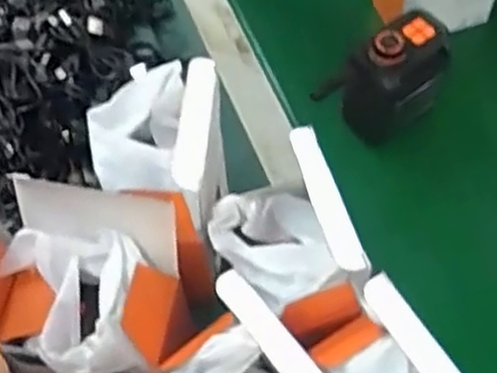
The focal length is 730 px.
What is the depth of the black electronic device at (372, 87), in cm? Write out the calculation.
Opposite edges: (444, 26), (346, 125)
True size ~ 11.6 cm
Size in the image = sqrt((444 - 346)**2 + (125 - 26)**2) = 139 px
Distance = focal length * true size / size in the image = 730 * 11.6 / 139 = 60.9 cm
